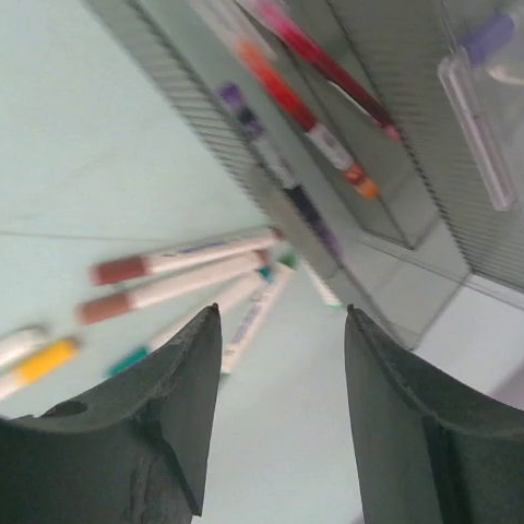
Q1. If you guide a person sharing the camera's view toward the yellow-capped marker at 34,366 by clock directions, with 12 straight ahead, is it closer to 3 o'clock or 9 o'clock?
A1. 9 o'clock

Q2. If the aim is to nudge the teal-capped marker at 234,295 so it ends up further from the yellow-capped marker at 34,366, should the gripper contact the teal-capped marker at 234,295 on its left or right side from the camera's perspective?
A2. left

